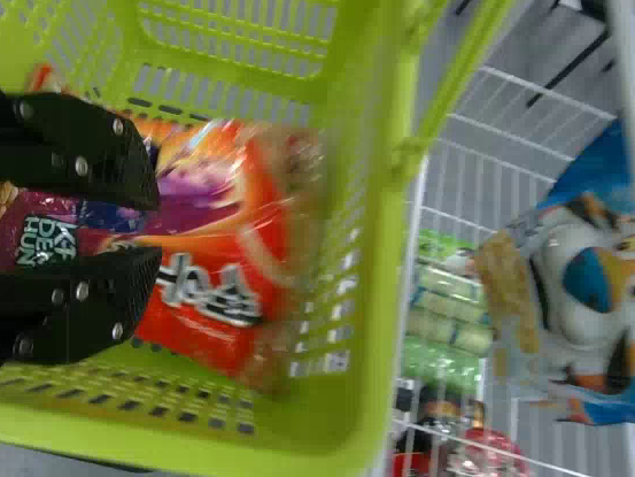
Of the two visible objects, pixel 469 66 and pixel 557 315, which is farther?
pixel 557 315

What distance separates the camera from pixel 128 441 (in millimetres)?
150

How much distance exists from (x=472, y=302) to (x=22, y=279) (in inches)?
25.54

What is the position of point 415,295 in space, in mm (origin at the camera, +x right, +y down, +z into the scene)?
(147, 86, 686)

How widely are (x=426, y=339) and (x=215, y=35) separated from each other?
51.0 cm

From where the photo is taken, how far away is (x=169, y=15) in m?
0.38

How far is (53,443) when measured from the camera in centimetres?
14.6

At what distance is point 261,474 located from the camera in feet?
0.52

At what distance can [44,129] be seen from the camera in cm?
11.6

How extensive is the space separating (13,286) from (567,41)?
224.9 centimetres

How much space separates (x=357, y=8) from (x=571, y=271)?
10.81 inches

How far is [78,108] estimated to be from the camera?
0.427ft

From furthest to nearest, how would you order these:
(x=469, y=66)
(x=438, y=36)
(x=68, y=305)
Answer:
(x=438, y=36) > (x=469, y=66) > (x=68, y=305)

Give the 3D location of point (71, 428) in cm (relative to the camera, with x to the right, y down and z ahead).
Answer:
(-8.0, 6.2, 14.8)

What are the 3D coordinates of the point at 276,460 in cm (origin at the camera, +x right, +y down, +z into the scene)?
(-1.4, 7.7, 15.9)

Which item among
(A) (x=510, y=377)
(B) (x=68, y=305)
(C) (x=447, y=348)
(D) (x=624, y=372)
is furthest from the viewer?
(C) (x=447, y=348)

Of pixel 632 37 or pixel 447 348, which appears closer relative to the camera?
pixel 632 37

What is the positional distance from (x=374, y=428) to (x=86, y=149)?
0.13 m

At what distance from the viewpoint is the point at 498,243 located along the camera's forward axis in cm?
45.7

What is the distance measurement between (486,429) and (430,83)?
1.32 m

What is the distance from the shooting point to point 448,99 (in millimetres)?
161

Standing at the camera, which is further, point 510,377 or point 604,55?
point 604,55

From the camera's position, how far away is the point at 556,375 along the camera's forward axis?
1.224 ft
